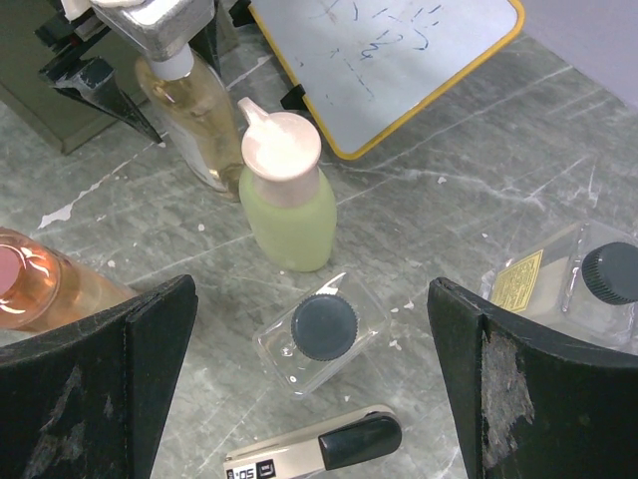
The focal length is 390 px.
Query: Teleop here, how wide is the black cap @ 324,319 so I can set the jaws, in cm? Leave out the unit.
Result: 3.5
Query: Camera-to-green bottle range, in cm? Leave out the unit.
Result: 25.0
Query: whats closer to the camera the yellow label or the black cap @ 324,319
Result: black cap
